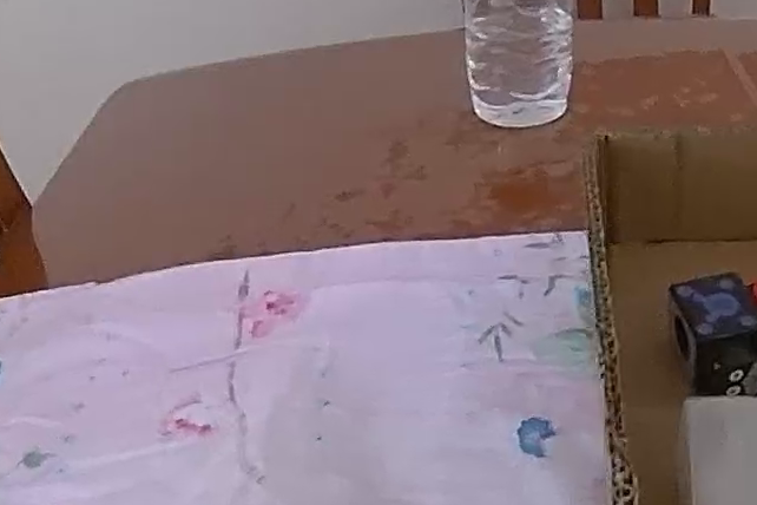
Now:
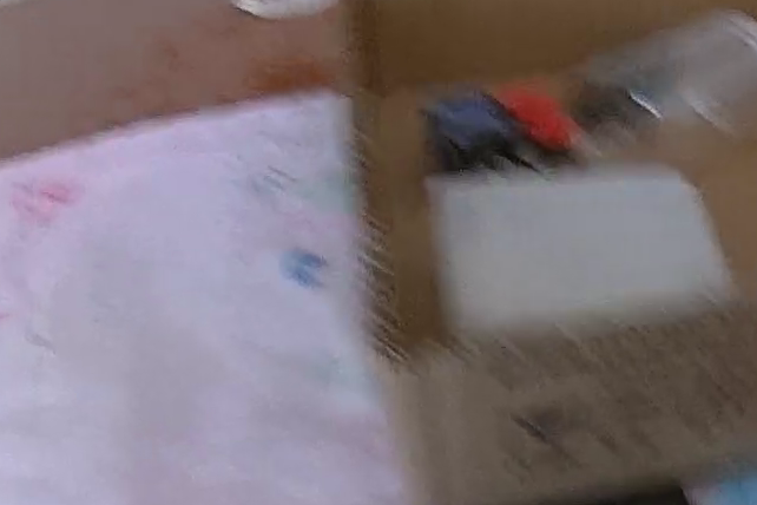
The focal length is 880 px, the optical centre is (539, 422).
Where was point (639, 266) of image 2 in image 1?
out of view
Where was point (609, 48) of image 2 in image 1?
out of view
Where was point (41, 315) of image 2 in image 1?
[255, 442]
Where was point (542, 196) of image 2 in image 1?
out of view
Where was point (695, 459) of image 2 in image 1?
out of view
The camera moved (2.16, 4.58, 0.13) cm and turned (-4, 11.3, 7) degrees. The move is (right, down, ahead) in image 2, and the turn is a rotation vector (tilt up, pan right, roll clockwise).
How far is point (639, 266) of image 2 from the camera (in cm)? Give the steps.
In image 1: out of view, so can't triangulate
Estimated depth ≈ 25.3 cm
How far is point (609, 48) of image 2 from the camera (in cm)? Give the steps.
In image 1: out of view, so can't triangulate
Estimated depth ≈ 40.7 cm
